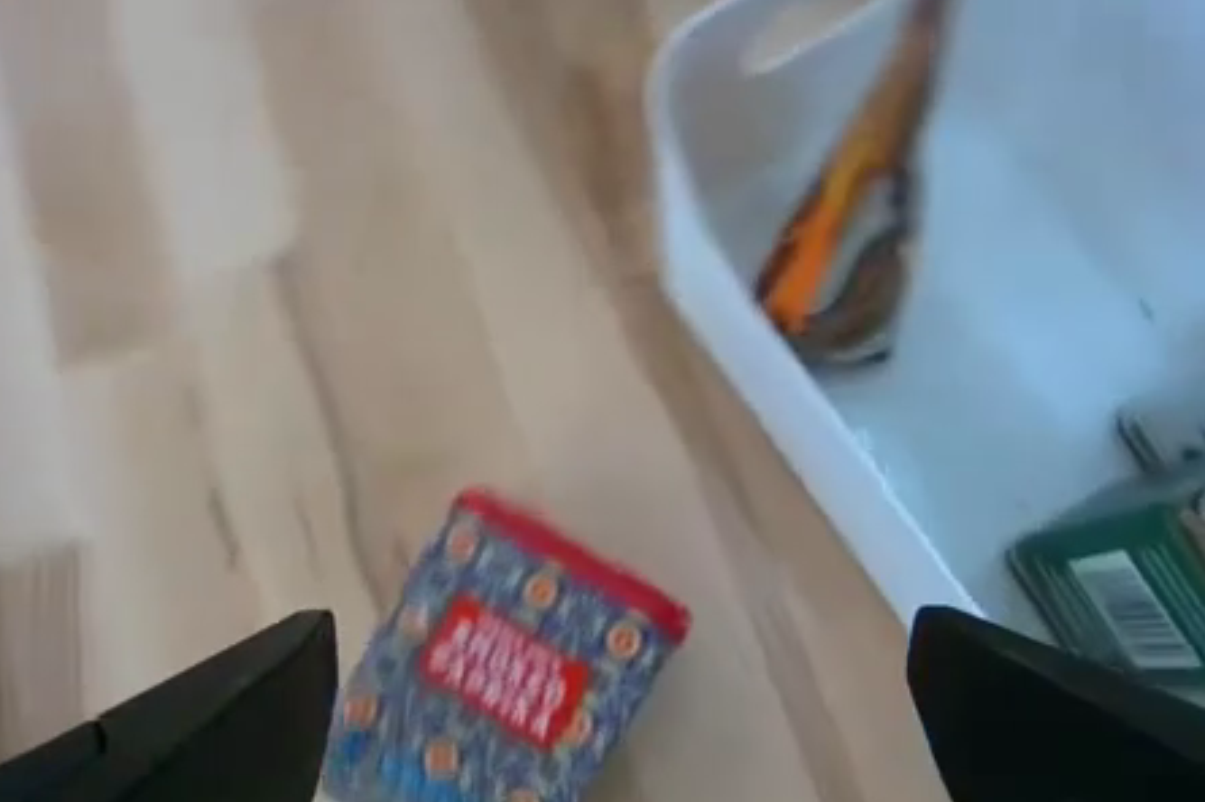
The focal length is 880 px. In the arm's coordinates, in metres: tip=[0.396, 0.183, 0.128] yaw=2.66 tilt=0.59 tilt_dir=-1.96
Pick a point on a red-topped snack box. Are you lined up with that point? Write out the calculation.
Red-topped snack box: at (496, 692)
Spot straight below the gripper: (616, 669)
Error right in the image ≈ -0.028 m
Error up in the image ≈ -0.005 m
Image right, in the arm's axes = (cos(yaw), sin(yaw)) = (cos(2.66), sin(2.66)) = (-0.886, 0.463)
Image up, in the arm's axes = (-sin(yaw), cos(yaw)) = (-0.463, -0.886)
Move = error right × image right + error up × image up = -0.028 × (-0.886, 0.463) + (-0.005) × (-0.463, -0.886) = (0.027, -0.009) m
New position = tip + move = (0.396, 0.183) + (0.027, -0.009) = (0.423, 0.174) m
Length of the move = √(0.027² + (-0.009)²) = 0.028 m
Lined up (within 0.02 m)? 0.028 ≥ 0.02, so no
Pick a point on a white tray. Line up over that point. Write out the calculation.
White tray: at (811, 426)
Spot straight below the gripper: (616, 669)
Error right in the image ≈ 0.049 m
Error up in the image ≈ 0.059 m
Image right, in the arm's axes = (cos(yaw), sin(yaw)) = (cos(2.66), sin(2.66)) = (-0.886, 0.463)
Image up, in the arm's axes = (-sin(yaw), cos(yaw)) = (-0.463, -0.886)
Move = error right × image right + error up × image up = 0.049 × (-0.886, 0.463) + 0.059 × (-0.463, -0.886) = (-0.071, -0.030) m
New position = tip + move = (0.396, 0.183) + (-0.071, -0.030) = (0.325, 0.153) m
Length of the move = √((-0.071)² + (-0.030)²) = 0.077 m
Lined up before moving (within 0.02 m)? 0.077 ≥ 0.02, so no
